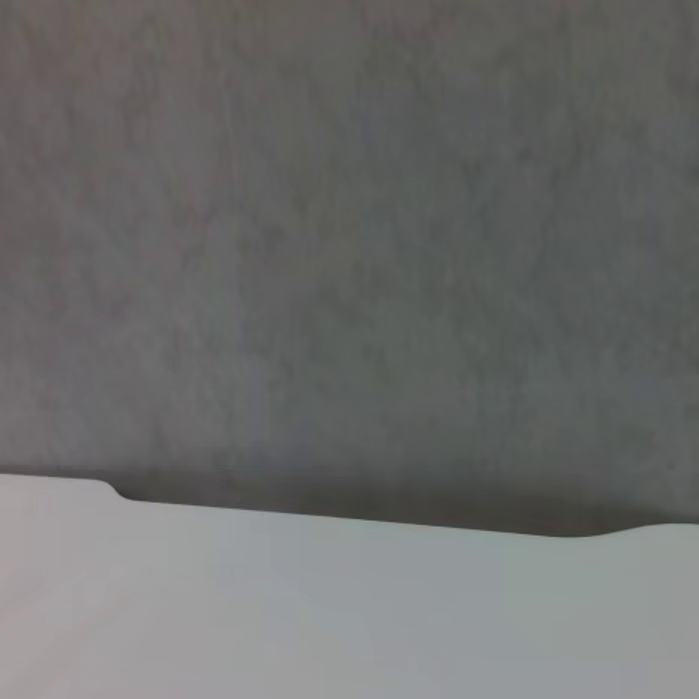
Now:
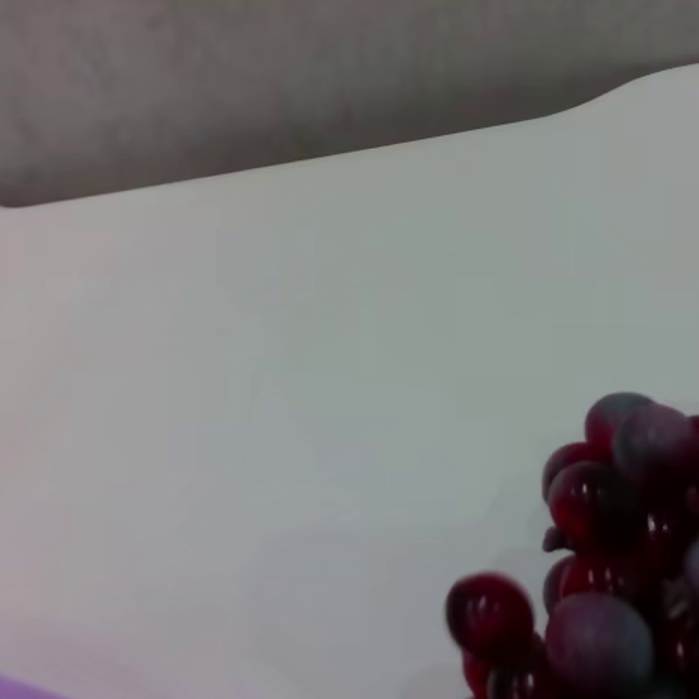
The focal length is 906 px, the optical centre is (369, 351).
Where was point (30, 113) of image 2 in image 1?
[166, 425]
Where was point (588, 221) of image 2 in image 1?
[560, 646]
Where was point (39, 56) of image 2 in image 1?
[184, 387]
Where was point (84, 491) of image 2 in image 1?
out of view
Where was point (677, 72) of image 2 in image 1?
[688, 525]
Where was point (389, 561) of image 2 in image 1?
out of view
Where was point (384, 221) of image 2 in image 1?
[399, 593]
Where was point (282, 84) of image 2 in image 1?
[361, 450]
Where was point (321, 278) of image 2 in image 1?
[328, 632]
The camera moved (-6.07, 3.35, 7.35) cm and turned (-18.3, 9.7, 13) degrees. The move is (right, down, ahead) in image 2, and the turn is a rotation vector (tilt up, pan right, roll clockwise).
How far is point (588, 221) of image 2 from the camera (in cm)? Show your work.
In image 1: (560, 646)
Lens distortion: small
Corrected for the turn = (560, 646) rotated by (18.3, -9.7, -13) degrees = (425, 316)
Disparity in x = 425 - 588 = -163 px
Pixels from centre = 425 - 369 = 56 px
Depth = (focal length · move right - pixels from centre · move ahead) / disparity = (906 · (-6.07) - 56 · 7.35) / (-163) = (-5499.42 - 411.6) / (-163) = -5911.02 / (-163) = 36.3 cm
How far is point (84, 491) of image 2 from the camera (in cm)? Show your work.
In image 1: out of view, so can't triangulate
Depth by eye ≈ 32.0 cm
